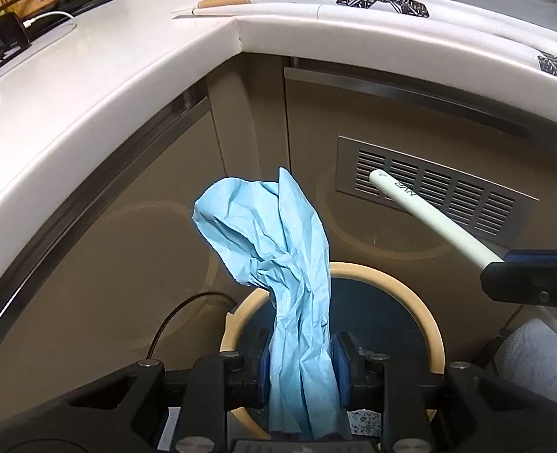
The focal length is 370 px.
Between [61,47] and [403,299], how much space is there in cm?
57.7

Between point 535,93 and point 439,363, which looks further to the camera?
point 439,363

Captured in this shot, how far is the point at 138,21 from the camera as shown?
0.382m

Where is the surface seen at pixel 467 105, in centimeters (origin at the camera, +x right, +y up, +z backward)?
(17.0, 11.3, -29.2)

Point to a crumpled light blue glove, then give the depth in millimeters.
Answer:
(275,242), 165 millimeters

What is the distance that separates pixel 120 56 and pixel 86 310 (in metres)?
0.225

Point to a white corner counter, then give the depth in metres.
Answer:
(65, 116), 0.226 metres

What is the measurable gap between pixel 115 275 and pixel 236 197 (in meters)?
0.181

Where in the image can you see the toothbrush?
(428, 216)

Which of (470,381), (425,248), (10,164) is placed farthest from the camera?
(425,248)

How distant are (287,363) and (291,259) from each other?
5.3cm

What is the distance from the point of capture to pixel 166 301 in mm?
386

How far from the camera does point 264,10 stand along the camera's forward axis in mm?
309

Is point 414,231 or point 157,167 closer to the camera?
point 157,167

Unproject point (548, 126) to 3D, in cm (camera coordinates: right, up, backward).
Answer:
(23.9, 9.5, -25.7)

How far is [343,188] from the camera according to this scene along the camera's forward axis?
0.450m

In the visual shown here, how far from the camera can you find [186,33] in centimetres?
30.6

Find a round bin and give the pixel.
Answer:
(428, 316)

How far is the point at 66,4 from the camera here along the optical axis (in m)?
0.501

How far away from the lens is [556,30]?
30.8 cm

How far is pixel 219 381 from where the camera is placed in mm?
86
